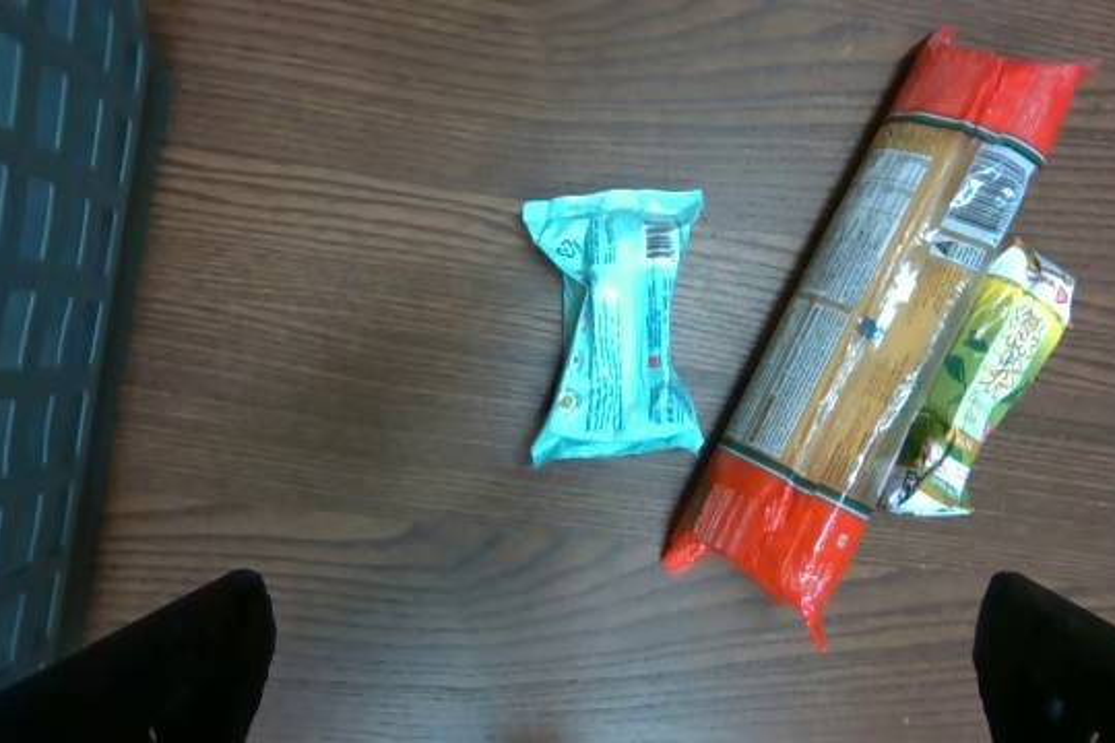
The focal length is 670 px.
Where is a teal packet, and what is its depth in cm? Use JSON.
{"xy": [614, 234], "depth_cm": 30.2}
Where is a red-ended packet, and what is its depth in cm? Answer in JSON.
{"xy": [783, 498], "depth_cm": 29.7}
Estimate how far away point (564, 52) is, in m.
0.331
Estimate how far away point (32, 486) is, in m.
0.251
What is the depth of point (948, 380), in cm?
31.0
